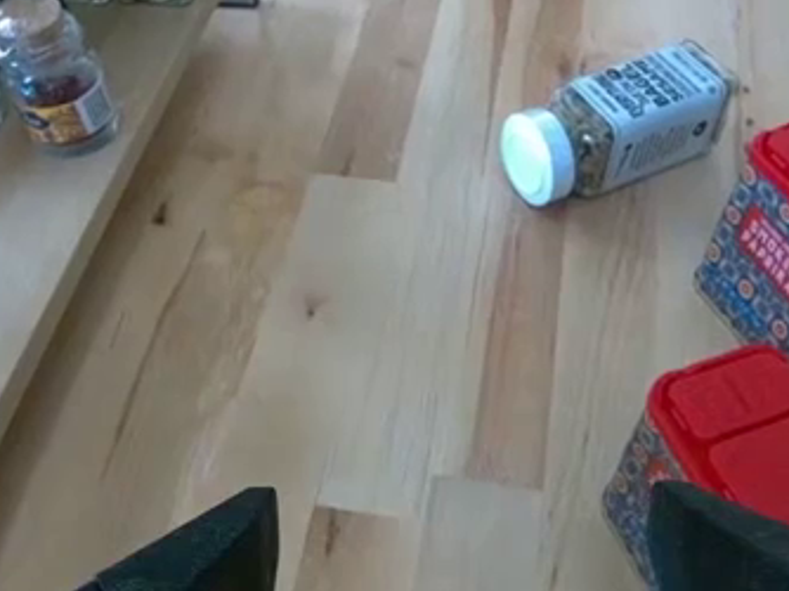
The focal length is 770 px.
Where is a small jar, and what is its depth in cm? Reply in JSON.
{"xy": [46, 60], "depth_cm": 31.2}
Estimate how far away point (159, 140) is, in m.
0.42
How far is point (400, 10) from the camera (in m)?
0.47
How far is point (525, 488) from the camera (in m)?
0.30
